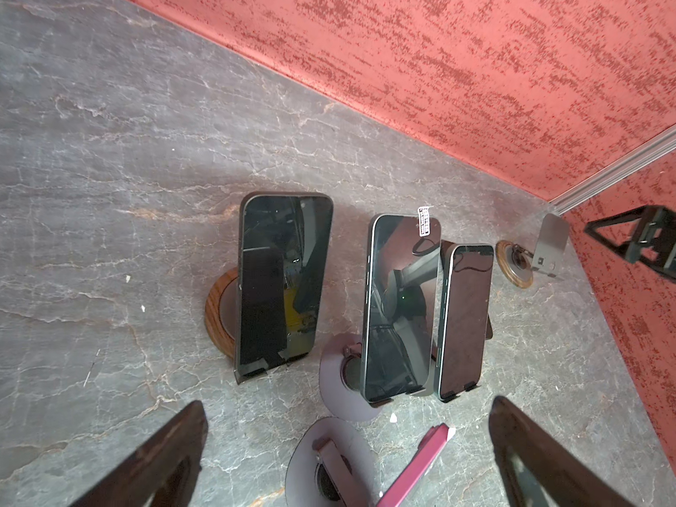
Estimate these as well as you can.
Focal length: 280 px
What is the range offset of the spot at pixel (632, 154) behind the black phone located at (283, 281)? Tell me briefly.

Close to 42.5 cm.

Which one is more in the foreground, the pink phone located at (420, 466) or the spot at pixel (165, 478)? Tell me briefly.

The spot at pixel (165, 478) is closer.

From this vantage point, how far off is the spot at pixel (581, 369)? Tell me briefly.

I'd estimate 49.9 cm.

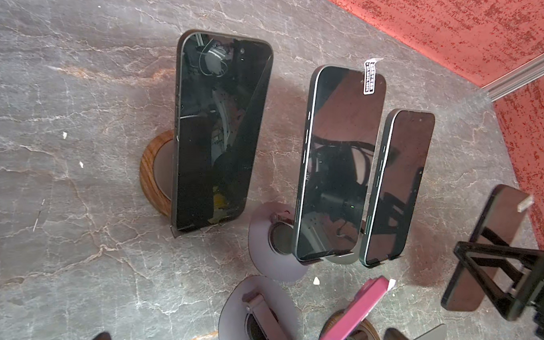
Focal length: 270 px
What is the range offset of the spot at pixel (97, 81) behind the spot at pixel (30, 177)? Tell me briefly.

Close to 5.8 cm.

Which one is more in the foreground, the purple stand located at (257, 327) or the spot at pixel (179, 93)? Tell me briefly.

The spot at pixel (179, 93) is closer.

From this vantage point, how far off is the spot at pixel (224, 270)? Tell me briefly.

I'd estimate 25.8 cm.

